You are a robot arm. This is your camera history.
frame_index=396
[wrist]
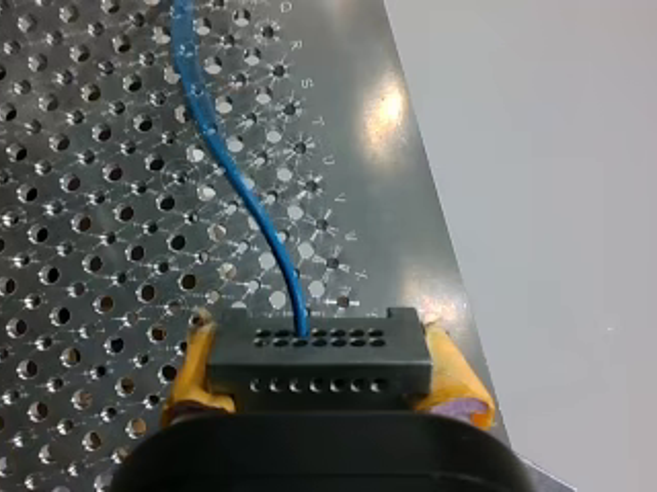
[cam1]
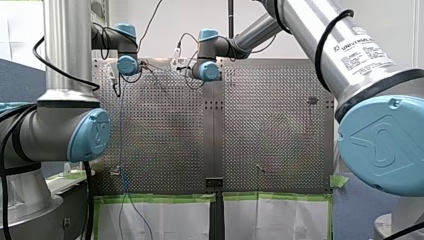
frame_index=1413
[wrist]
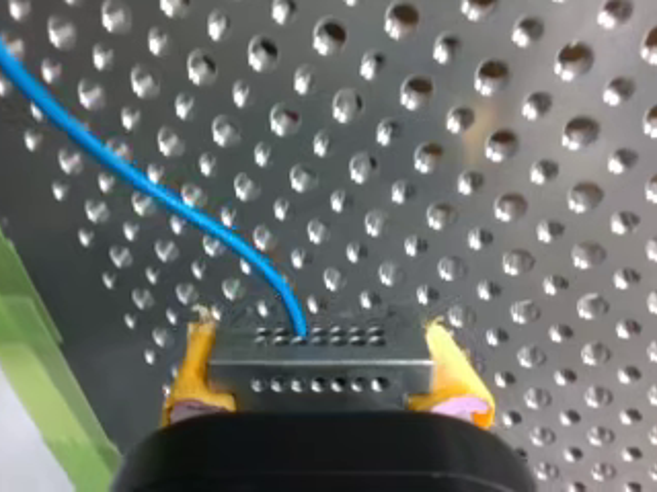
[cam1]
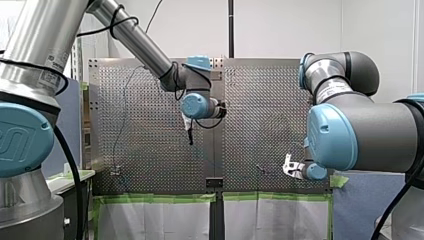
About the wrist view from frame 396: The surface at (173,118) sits 30 centimeters from the camera.
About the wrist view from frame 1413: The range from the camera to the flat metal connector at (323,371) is 11 centimeters.
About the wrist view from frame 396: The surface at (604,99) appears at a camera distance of 33 centimeters.
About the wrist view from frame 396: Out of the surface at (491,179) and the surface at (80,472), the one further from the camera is the surface at (491,179).
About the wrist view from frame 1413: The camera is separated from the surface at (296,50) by 18 centimeters.
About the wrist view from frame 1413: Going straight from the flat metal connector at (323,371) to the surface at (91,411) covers 21 centimeters.
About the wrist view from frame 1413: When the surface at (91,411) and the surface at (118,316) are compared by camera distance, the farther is the surface at (91,411).
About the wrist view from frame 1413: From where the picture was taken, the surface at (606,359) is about 21 centimeters away.
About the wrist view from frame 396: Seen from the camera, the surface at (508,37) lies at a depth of 33 centimeters.
